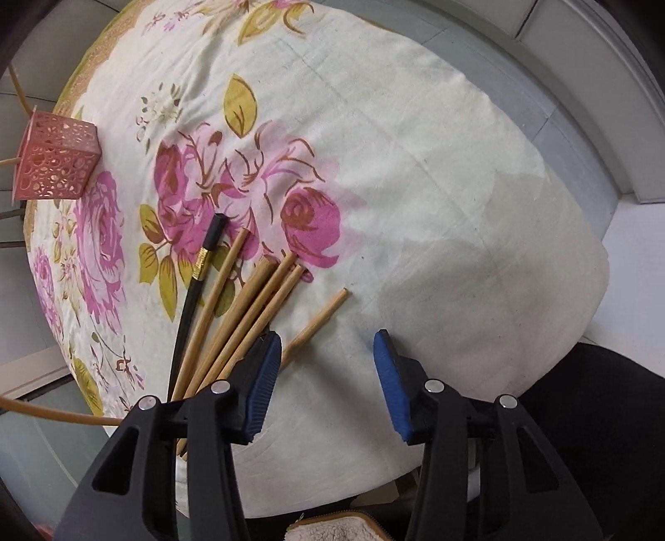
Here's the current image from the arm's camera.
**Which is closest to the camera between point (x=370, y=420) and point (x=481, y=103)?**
point (x=481, y=103)

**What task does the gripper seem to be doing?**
It seems to be picking up thin sticks, perhaps to put them in the pink holder.

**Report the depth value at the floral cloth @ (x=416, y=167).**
10.6 cm

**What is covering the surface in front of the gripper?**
A white cloth with a floral print

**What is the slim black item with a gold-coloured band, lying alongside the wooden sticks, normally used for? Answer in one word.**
Painting

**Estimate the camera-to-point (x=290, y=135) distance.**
11.9 cm

